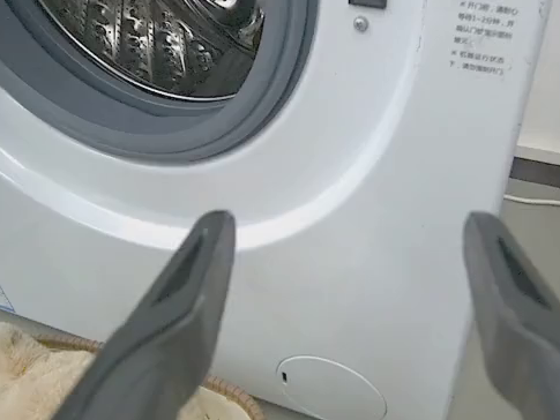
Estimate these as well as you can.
(1) Please estimate how far the surface at (458,15) lies from the surface at (473,6). A rough figure will do.
Solution: 1 cm.
(2) Find the depth of the surface at (473,6). A rough figure will do.
Solution: 30 cm.
(3) From the camera's point of view, which is nearer: the surface at (344,402) or the surface at (233,181)?
Solution: The surface at (233,181).
(4) Next, the distance between the surface at (233,181) and the surface at (344,354). A rough figure will do.
Solution: 19 cm.
(5) Identify whichever of the surface at (47,130) and the surface at (408,81) lies farther from the camera.
Solution: The surface at (47,130).
(6) How far is the surface at (344,354) from me, looking through this camera? A rough figure will do.
Solution: 52 cm.
(7) What's the as-the-crow-flies distance from the surface at (408,81) to the surface at (47,130)? A rough figure will do.
Solution: 34 cm.
